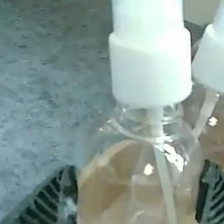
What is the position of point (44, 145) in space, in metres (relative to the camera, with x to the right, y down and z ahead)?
(-0.043, 0.022, 0.253)

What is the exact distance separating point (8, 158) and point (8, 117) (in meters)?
0.038

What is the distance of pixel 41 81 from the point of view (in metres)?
0.306

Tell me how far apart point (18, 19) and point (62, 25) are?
43 mm

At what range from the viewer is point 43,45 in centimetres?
34.7

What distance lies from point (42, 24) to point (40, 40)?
31mm

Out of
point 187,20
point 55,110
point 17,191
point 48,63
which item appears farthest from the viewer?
point 187,20

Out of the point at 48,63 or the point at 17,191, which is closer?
the point at 17,191

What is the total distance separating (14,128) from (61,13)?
0.175 metres

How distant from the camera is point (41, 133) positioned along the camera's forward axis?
26.1 cm

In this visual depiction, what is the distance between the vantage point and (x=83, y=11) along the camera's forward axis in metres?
0.403

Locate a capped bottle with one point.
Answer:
(142, 111)

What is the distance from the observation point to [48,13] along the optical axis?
397mm

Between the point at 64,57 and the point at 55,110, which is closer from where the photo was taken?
the point at 55,110

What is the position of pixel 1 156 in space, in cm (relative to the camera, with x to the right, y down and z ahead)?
(-6.7, 2.7, 24.4)

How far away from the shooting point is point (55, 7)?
1.339ft

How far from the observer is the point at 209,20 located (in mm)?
391

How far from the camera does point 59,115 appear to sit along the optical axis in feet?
0.906
